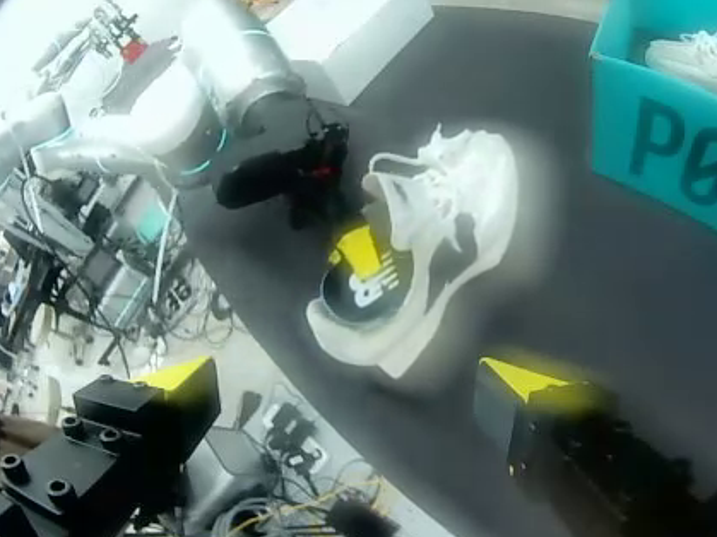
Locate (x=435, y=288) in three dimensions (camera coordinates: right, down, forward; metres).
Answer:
(0.066, 0.017, 0.305)

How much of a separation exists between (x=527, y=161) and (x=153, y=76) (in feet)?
6.65

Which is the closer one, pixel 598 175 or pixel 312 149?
pixel 312 149

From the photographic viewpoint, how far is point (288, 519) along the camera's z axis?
3.000 ft

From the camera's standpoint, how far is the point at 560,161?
361 mm

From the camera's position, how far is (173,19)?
321.4 centimetres

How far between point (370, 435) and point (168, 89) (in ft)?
1.44

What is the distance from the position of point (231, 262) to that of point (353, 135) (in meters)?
0.28

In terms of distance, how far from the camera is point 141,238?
6.742ft

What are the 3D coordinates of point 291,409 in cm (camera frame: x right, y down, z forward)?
(-21.1, 45.9, 109.2)

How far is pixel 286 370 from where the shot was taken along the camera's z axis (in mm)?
423

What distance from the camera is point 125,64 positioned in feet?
9.45

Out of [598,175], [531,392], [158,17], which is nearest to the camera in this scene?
[531,392]

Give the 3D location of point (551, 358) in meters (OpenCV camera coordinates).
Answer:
(0.179, 0.087, 0.294)

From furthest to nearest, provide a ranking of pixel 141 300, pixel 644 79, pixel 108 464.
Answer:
1. pixel 141 300
2. pixel 644 79
3. pixel 108 464

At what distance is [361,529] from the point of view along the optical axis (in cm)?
84.4

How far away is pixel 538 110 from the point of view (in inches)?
15.72

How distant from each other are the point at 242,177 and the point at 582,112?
0.41 meters

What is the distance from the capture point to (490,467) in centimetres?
28.0

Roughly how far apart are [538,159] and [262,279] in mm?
397

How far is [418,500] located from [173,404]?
306 millimetres

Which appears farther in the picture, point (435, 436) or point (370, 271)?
point (435, 436)

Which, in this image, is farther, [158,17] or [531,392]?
[158,17]
